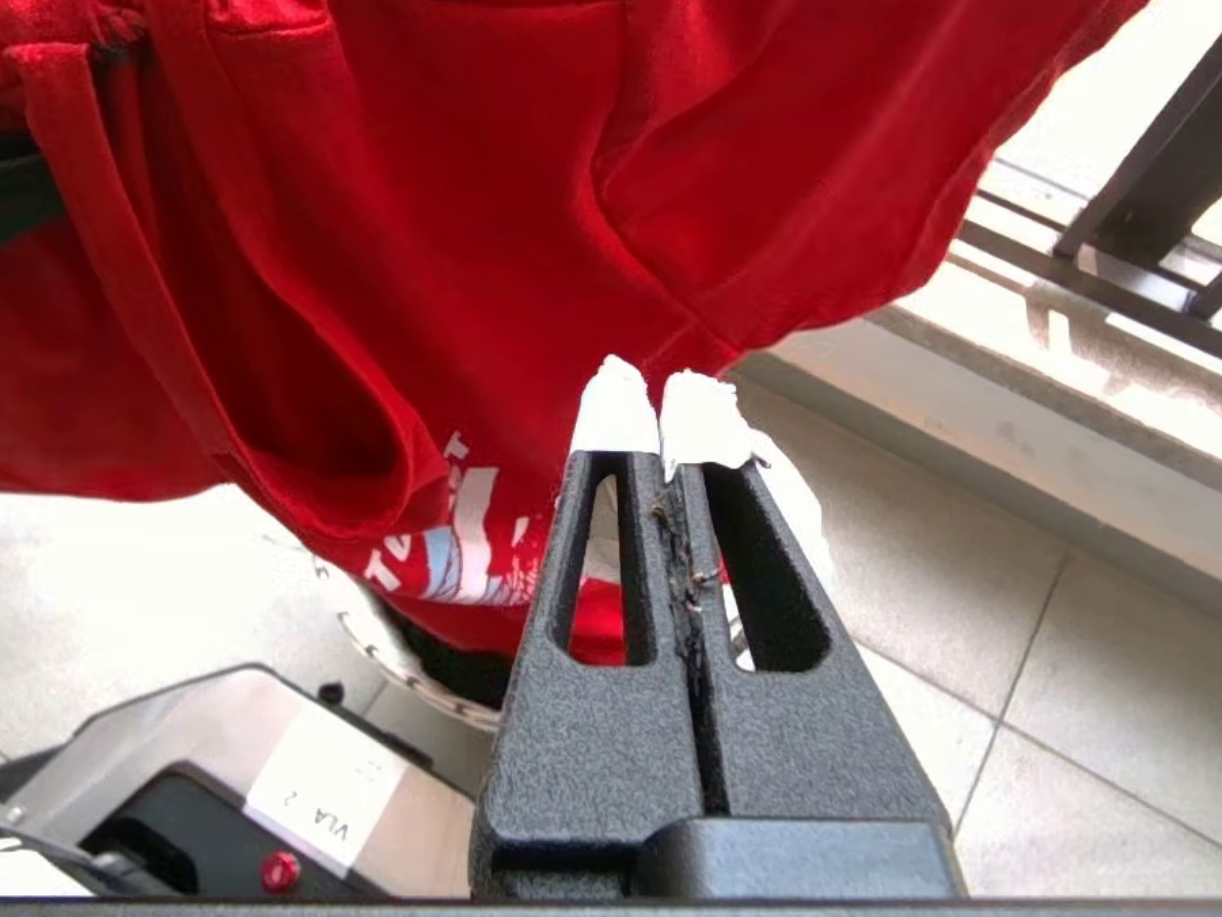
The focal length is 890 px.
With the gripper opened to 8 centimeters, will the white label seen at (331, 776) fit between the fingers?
nope
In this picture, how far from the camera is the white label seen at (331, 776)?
~0.717 meters
